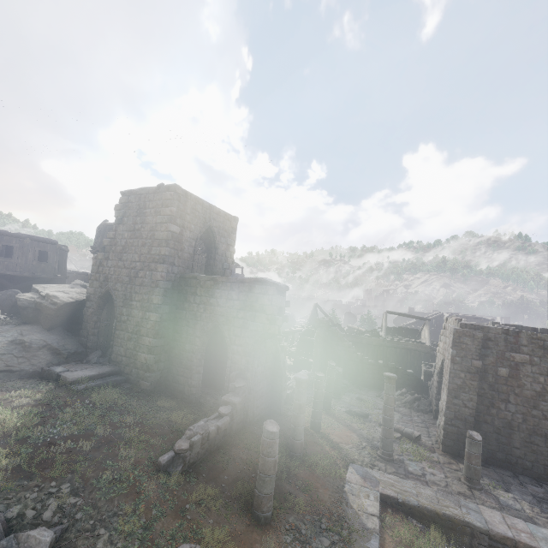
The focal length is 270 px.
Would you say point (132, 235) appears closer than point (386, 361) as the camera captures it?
Yes

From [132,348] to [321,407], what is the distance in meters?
10.3

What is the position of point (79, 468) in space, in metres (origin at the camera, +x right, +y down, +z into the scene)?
(-5.47, 5.47, 7.69)

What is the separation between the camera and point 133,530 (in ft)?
21.6

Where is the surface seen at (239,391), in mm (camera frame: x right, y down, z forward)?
(-1523, 5170, 12031)

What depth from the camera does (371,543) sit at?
26.8 feet

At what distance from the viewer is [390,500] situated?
10.1 metres

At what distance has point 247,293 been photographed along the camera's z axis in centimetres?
1284

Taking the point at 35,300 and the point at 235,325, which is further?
the point at 35,300

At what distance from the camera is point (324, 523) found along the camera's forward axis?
8.55m

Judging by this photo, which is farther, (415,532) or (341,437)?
(341,437)

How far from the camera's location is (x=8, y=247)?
22.1m

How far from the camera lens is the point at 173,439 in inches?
395

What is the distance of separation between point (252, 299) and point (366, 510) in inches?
344

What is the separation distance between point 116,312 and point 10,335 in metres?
4.89

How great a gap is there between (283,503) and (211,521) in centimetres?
266

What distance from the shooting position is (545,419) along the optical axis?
13.2 meters

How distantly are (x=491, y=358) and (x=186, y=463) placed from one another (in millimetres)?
15185

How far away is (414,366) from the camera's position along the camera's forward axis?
29344mm

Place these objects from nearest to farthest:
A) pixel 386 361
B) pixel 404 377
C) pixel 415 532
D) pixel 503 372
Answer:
1. pixel 415 532
2. pixel 503 372
3. pixel 404 377
4. pixel 386 361

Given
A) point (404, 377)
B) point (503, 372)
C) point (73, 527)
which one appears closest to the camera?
point (73, 527)

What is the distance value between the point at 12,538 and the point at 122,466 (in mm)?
2763

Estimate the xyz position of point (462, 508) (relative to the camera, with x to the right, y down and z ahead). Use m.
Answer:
(6.79, 8.42, 9.85)
